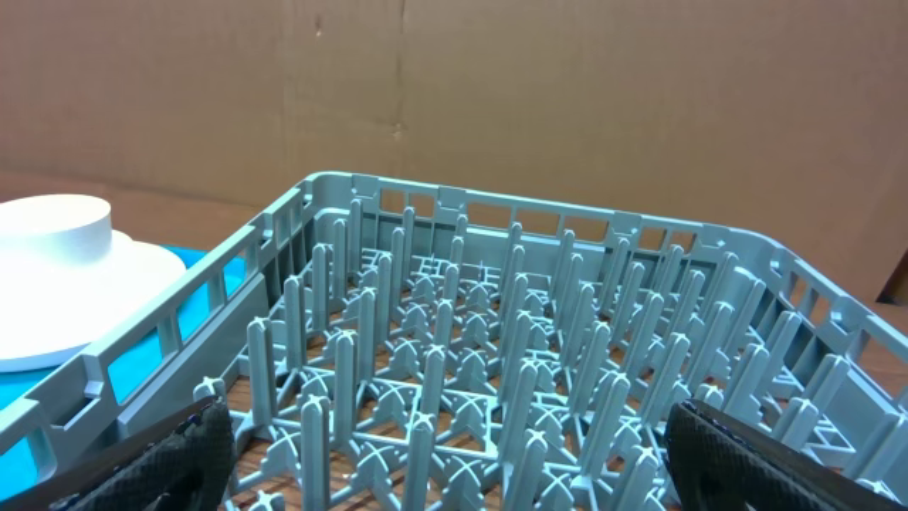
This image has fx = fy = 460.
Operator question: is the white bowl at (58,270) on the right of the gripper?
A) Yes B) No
B

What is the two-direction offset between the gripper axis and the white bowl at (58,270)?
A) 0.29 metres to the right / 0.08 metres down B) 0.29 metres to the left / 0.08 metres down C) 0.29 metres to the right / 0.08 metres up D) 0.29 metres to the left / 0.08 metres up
B

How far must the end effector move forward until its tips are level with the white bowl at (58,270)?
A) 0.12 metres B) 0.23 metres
B

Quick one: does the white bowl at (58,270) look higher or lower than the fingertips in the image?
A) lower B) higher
B

